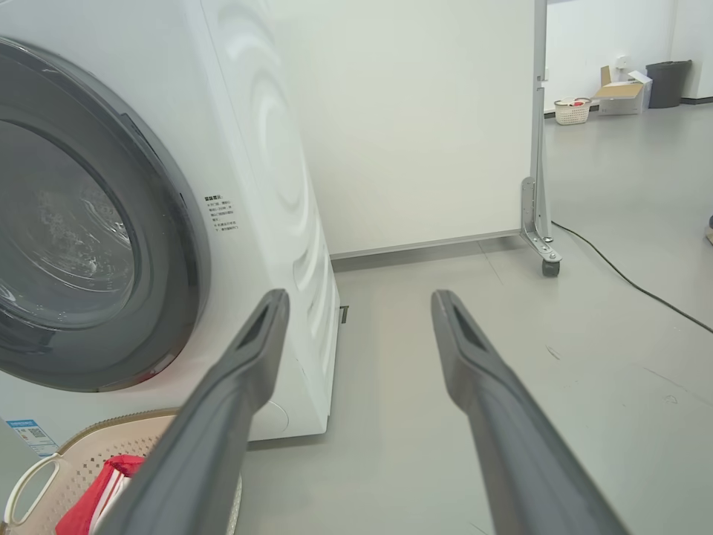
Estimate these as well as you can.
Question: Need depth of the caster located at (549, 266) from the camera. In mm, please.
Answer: 999 mm

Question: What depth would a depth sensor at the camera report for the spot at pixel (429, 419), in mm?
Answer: 658 mm

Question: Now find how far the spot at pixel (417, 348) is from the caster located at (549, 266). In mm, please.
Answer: 453 mm

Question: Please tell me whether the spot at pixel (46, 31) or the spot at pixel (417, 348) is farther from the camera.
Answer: the spot at pixel (417, 348)

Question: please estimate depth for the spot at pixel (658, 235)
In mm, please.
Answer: 1105 mm

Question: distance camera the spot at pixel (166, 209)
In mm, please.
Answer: 410 mm

